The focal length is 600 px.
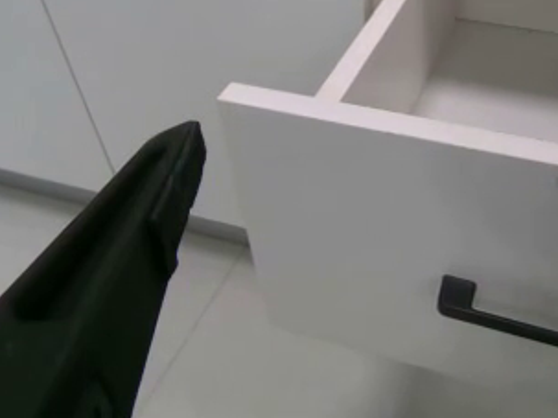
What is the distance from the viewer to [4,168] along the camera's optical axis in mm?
966

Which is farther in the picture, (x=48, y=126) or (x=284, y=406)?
(x=48, y=126)

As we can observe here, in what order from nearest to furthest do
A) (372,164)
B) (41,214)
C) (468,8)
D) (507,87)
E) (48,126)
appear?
(372,164)
(507,87)
(468,8)
(48,126)
(41,214)

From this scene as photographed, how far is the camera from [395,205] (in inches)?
12.91

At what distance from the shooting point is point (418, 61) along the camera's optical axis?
0.562 meters

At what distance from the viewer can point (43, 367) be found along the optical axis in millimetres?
81

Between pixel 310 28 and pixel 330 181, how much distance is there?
289 millimetres

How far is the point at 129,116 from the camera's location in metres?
0.774

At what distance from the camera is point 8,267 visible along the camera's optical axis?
977mm

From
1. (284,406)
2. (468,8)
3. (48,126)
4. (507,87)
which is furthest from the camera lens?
(48,126)

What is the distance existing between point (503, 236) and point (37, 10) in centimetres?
60.9

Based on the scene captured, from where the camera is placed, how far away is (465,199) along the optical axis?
0.305 meters

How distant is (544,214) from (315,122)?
12.7 cm

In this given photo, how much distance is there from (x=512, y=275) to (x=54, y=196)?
2.846 ft

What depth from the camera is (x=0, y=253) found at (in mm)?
997

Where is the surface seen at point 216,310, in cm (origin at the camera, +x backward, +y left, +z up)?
(-86.2, 8.1, -13.7)

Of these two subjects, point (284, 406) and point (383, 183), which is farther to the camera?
point (284, 406)

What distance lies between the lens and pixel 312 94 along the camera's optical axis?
629mm

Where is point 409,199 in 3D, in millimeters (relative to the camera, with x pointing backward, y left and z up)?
(-320, -70, 5)

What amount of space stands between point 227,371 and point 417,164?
56.6 cm

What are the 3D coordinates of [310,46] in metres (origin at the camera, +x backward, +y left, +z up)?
(-0.593, -0.031, 0.159)

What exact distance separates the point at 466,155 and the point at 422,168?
0.025 m
